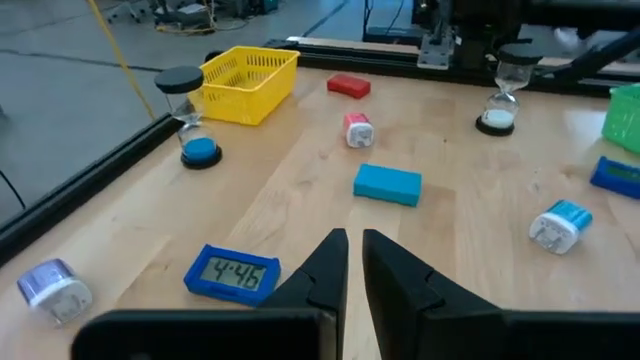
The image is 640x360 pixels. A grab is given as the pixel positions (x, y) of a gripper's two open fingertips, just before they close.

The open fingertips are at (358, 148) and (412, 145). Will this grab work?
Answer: No

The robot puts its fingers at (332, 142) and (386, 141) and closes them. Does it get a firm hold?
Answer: Yes

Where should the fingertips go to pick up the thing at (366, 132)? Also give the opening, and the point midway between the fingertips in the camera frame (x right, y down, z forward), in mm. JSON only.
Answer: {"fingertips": [[333, 134], [381, 137]], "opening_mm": 58, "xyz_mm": [42, -57, 392]}

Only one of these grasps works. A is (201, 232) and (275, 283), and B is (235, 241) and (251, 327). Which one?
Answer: B

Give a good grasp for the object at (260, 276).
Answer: [[218, 314], [250, 250]]

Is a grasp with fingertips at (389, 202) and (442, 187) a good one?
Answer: No

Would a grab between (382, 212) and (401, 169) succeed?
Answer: Yes

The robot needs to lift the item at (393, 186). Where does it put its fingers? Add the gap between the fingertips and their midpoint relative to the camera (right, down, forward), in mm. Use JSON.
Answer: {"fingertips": [[350, 181], [427, 197]], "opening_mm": 77, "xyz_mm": [64, 6, 321]}

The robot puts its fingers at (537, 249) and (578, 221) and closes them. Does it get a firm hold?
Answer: Yes

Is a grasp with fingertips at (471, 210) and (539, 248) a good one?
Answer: No

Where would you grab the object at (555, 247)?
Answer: [[521, 208], [604, 260]]

